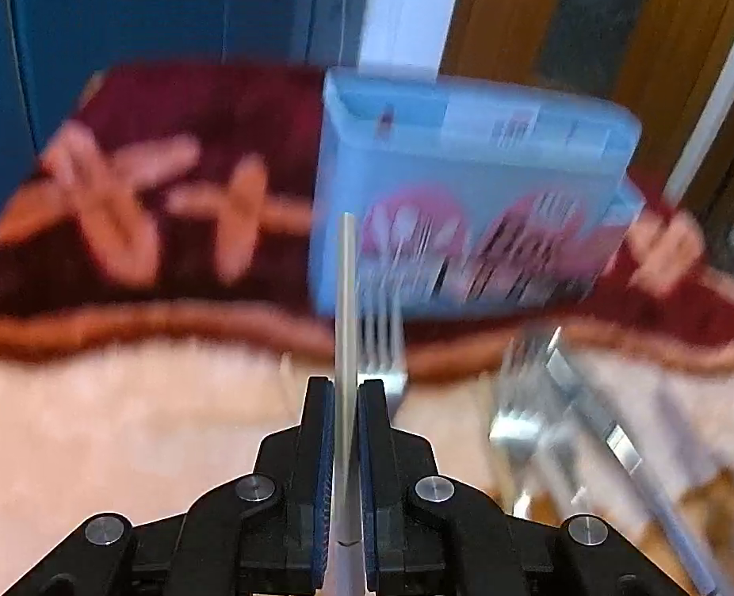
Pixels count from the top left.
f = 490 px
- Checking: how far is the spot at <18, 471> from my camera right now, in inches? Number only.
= 6.5
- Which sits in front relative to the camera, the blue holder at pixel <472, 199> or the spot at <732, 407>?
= blue holder at pixel <472, 199>
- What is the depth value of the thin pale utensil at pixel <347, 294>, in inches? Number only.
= 5.4
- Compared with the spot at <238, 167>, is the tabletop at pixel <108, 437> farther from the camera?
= no
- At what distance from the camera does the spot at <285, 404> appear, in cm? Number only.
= 21.6
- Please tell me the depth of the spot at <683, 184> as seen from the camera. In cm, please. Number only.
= 132.0
